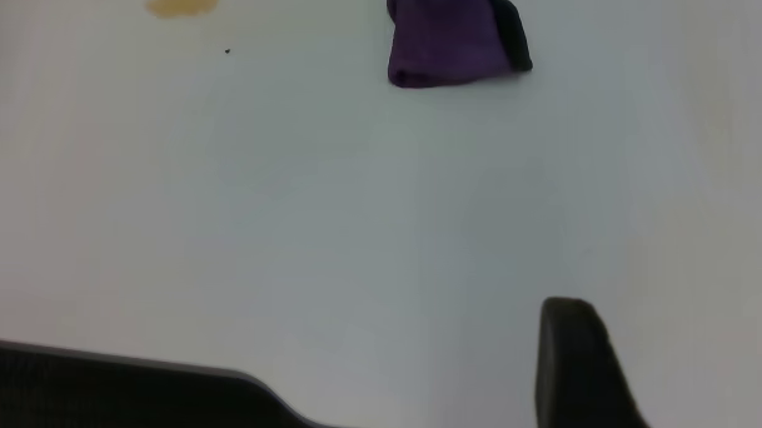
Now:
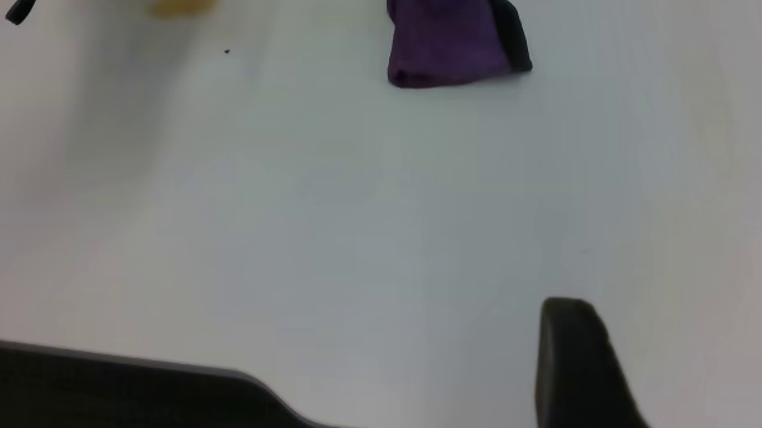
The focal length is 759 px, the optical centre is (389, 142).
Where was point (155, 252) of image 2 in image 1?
[154, 251]
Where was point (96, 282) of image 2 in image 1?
[95, 281]
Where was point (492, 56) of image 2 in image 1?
[492, 56]
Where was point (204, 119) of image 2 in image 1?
[203, 118]
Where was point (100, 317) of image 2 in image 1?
[99, 316]
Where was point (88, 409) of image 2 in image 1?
[87, 409]
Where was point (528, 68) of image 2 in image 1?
[528, 67]
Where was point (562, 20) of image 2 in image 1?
[562, 20]
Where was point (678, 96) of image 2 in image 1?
[678, 97]
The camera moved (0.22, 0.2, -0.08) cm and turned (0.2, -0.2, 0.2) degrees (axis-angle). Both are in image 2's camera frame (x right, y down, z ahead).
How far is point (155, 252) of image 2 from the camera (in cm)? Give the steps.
In image 1: (154, 251)
Lens distortion: small
Corrected for the turn = (154, 251) rotated by (-0.2, 0.2, -0.2) degrees = (157, 254)
Shift in x = 157 - 155 = 2 px, too small to triangulate
Depth by eye ≈ 51.1 cm
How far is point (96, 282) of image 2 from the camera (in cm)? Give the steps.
In image 1: (95, 281)
Lens distortion: small
Corrected for the turn = (95, 281) rotated by (-0.2, 0.2, -0.2) degrees = (98, 285)
Shift in y = 285 - 282 = 3 px, too small to triangulate
Depth by eye ≈ 49.9 cm
